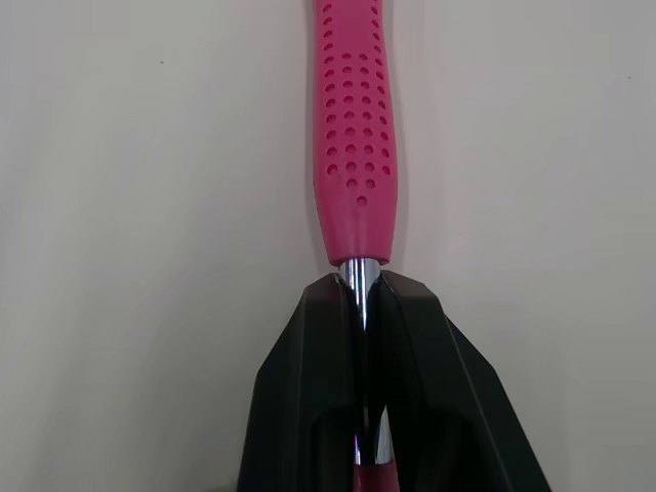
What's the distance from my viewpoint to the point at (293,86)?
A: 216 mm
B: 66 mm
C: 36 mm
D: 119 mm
D: 119 mm
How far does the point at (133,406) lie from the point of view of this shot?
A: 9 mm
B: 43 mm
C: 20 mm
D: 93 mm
D: 93 mm
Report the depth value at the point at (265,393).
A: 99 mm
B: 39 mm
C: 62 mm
C: 62 mm
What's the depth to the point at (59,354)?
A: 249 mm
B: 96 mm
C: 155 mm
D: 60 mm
B: 96 mm
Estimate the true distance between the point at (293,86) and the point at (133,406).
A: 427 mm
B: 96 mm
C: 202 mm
B: 96 mm
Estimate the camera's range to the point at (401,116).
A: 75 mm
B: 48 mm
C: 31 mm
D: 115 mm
D: 115 mm
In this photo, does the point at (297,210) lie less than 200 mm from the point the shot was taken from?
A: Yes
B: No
A: Yes
